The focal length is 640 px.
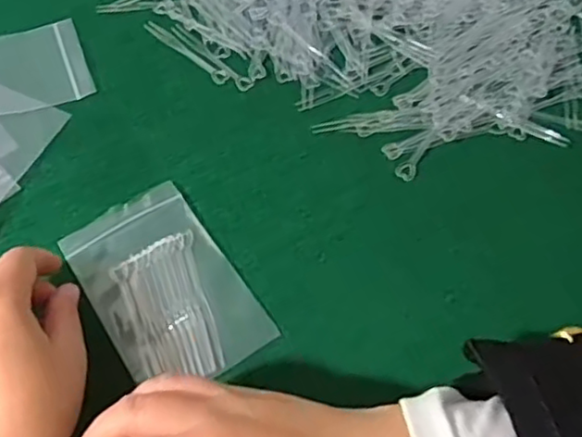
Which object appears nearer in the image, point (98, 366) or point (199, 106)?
point (98, 366)

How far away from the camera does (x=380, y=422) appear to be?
0.920 ft

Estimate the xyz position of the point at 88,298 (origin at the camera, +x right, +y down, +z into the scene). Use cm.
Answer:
(-11.8, 4.6, 36.7)

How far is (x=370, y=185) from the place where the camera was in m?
0.421

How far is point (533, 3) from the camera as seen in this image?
494 millimetres

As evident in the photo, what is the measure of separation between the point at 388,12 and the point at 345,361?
267mm

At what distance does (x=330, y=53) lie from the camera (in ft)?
1.542

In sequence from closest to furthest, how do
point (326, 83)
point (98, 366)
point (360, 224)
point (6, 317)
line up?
point (6, 317), point (98, 366), point (360, 224), point (326, 83)

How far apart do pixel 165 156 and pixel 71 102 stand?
83 millimetres

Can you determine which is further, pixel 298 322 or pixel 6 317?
pixel 298 322

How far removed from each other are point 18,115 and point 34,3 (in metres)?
0.118

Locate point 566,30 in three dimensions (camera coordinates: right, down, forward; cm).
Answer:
(20.3, -14.2, 49.2)

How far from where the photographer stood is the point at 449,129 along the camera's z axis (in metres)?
0.436

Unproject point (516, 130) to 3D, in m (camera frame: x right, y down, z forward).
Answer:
(0.148, -0.060, 0.442)

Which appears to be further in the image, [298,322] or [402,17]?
[402,17]

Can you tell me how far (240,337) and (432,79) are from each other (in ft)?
0.747

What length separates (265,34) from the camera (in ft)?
1.547

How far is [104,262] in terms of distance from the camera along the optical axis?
1.237 feet

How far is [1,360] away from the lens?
27.5 centimetres

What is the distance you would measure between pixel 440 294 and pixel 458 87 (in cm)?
15.3

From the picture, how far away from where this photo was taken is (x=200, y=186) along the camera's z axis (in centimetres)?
41.5

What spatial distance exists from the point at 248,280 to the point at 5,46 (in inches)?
10.25

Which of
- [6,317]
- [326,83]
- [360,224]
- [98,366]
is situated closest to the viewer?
[6,317]
